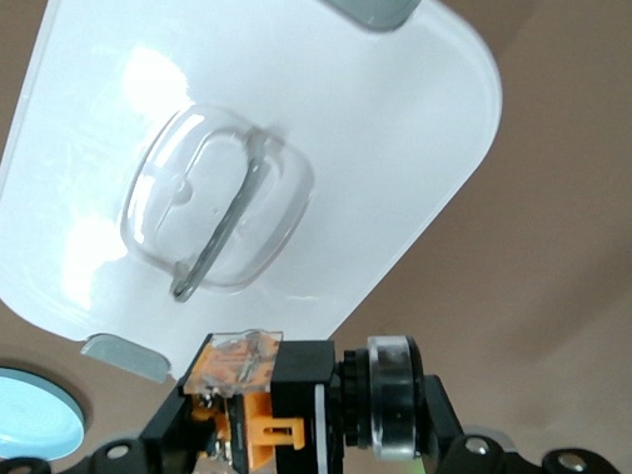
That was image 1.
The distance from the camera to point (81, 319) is 35.8cm.
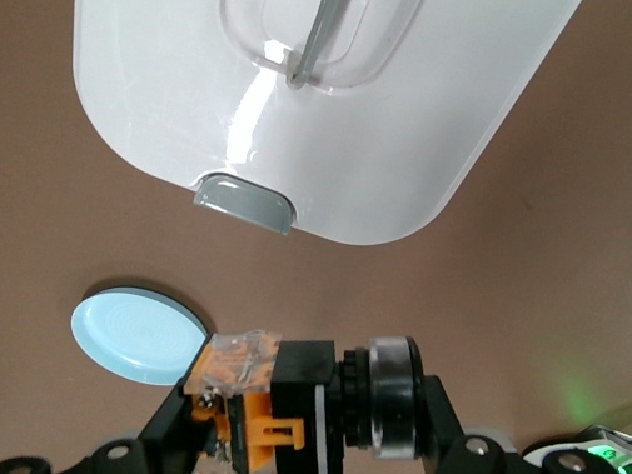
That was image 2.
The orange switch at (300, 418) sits 12.9cm from the camera.
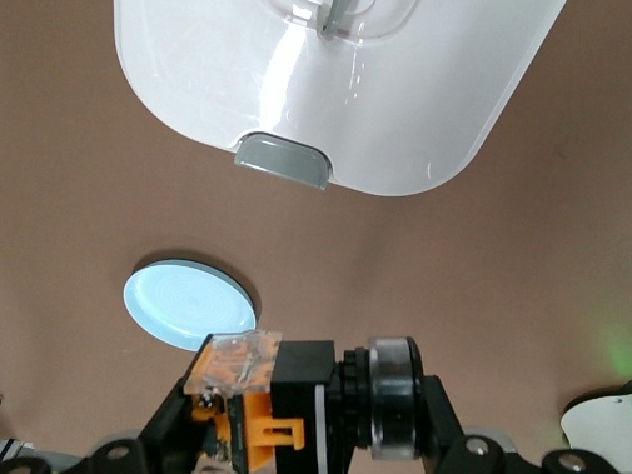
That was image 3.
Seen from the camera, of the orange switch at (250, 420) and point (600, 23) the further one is point (600, 23).
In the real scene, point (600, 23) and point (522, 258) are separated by 27.1cm, point to point.
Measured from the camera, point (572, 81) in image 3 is 41.3cm away.
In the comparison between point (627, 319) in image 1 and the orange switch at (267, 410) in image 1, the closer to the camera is the orange switch at (267, 410) in image 1.
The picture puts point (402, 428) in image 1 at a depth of 13.2cm.
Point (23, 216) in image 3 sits 64.1cm from the camera.
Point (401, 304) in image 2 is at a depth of 58.0cm.
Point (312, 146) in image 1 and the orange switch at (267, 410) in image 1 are 17.4cm apart.
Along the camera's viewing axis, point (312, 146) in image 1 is 27.6cm out.
